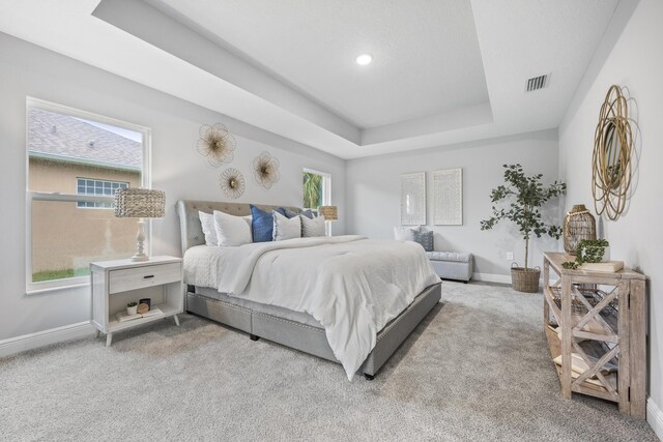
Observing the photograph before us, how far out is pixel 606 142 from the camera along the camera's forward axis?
204cm

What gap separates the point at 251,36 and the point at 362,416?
3.09 metres

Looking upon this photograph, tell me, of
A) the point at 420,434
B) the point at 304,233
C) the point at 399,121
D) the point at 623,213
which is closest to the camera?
the point at 420,434

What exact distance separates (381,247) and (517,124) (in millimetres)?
3092

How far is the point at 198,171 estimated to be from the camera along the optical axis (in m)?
3.52

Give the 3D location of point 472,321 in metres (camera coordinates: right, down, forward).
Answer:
(1.43, 1.01, 2.89)

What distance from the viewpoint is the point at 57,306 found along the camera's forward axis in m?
2.42

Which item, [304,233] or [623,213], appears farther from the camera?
[304,233]

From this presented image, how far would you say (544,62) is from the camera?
2562mm

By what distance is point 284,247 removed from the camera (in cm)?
260

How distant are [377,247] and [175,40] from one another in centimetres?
254

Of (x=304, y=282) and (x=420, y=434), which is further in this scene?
(x=304, y=282)

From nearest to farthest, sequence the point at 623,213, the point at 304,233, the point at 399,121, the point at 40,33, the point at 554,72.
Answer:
the point at 623,213 < the point at 40,33 < the point at 554,72 < the point at 304,233 < the point at 399,121

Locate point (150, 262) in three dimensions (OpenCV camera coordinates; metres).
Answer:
(-1.61, 0.37, 2.55)

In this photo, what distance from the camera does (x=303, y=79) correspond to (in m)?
3.45

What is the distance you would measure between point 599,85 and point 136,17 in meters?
3.67

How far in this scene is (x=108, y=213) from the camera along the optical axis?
9.20 feet

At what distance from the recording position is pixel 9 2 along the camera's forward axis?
186 cm

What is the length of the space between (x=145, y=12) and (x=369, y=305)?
9.17ft

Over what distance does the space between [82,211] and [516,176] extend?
541cm

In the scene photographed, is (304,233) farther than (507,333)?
Yes

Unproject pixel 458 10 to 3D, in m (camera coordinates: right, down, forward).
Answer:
(1.02, -1.69, 2.30)

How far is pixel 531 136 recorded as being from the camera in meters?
4.51
